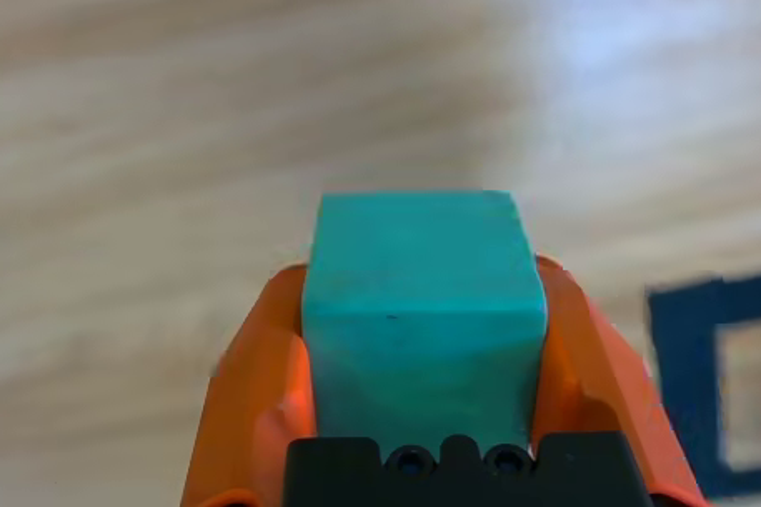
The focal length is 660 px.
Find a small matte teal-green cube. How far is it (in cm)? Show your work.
Location: (418, 302)
Edge pixels: (303, 324), (547, 324)
Size in the image = 547 - 303 = 244 px
Physical size ≈ 3.9 cm
Depth = focal length · physical size / size in the image = 660 · 3.9 / 244 = 10.5 cm
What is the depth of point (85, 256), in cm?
19.1
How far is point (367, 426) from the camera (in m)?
0.117
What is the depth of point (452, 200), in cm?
12.7
